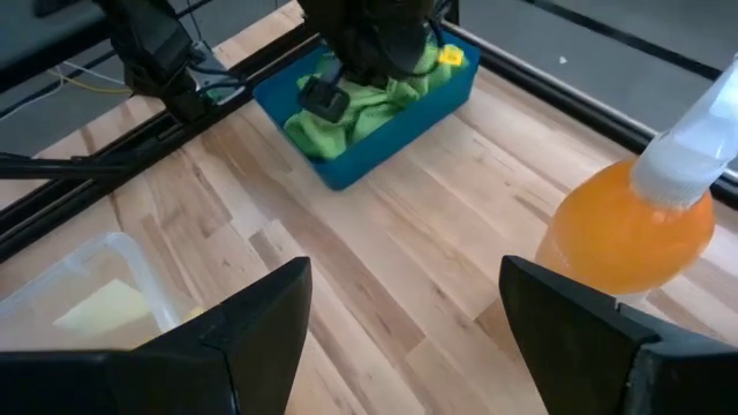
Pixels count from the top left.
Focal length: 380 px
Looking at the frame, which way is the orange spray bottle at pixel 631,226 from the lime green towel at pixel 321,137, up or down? down
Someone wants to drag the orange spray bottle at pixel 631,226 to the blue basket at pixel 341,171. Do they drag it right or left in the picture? left
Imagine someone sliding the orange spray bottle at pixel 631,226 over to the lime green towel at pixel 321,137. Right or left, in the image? left
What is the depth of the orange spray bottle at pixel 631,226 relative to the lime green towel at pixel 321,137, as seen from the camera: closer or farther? closer
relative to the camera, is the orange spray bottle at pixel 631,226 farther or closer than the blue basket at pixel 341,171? closer
